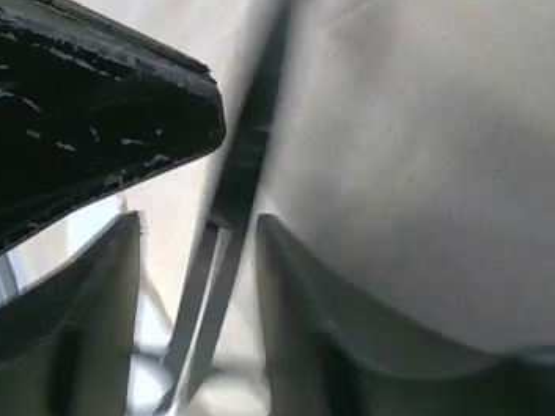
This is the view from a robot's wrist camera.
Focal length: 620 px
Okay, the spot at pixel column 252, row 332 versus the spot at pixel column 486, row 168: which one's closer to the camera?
the spot at pixel column 486, row 168
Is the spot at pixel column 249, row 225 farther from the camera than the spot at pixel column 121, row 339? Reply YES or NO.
YES
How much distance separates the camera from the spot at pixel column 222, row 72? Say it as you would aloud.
seventeen centimetres
